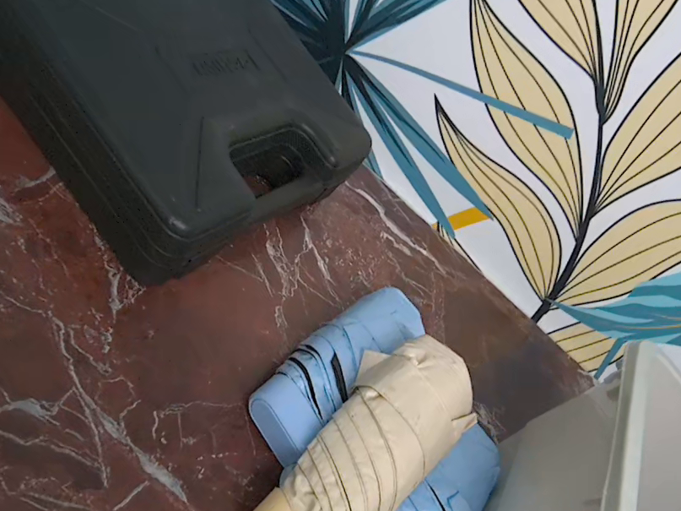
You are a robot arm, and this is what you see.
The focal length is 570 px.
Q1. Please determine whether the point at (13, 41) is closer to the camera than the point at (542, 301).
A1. Yes.

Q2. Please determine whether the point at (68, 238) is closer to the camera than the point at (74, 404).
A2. No.

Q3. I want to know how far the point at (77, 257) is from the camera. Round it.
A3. 32 centimetres.

